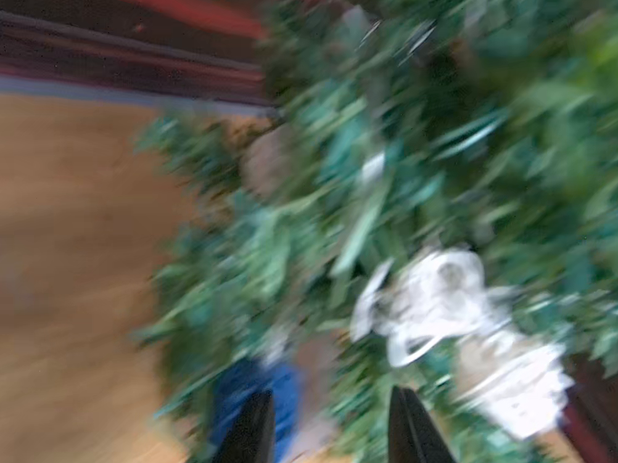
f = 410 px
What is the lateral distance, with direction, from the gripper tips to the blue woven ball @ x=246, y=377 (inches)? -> Probably 0.9 in to the left.
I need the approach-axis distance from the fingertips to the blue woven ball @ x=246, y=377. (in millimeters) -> Around 19 mm forward.
